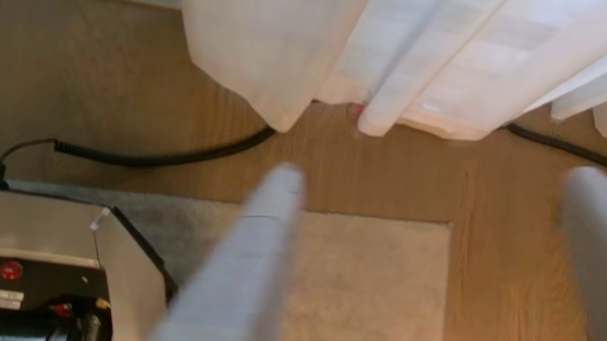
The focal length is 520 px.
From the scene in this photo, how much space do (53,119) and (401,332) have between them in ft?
2.83

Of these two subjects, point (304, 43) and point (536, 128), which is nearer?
point (304, 43)

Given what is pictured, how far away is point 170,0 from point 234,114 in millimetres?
279

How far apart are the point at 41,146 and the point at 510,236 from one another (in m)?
1.05

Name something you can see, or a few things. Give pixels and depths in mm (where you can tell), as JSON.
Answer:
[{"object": "sheer panel", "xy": [388, 19]}, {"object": "wooden floor", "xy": [509, 310], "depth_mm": 1182}, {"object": "black cable", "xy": [177, 156]}, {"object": "pale rug", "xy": [362, 326], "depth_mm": 1131}]

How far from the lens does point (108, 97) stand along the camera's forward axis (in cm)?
117.3

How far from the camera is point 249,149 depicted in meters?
1.17

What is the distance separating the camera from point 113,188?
1.15 metres

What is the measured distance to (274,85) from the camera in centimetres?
102.0

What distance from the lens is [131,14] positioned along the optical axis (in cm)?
119.9

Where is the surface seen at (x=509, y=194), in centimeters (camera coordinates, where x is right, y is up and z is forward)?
(50.2, -5.7, 119.4)

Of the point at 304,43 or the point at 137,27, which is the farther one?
the point at 137,27

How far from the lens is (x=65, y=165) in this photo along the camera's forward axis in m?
1.15

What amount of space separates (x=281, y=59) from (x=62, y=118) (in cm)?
50.8

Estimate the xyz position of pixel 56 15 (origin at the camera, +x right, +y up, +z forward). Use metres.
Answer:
(-0.498, 0.315, 1.194)

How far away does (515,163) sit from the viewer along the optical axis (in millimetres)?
1199

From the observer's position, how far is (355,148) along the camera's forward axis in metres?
1.18
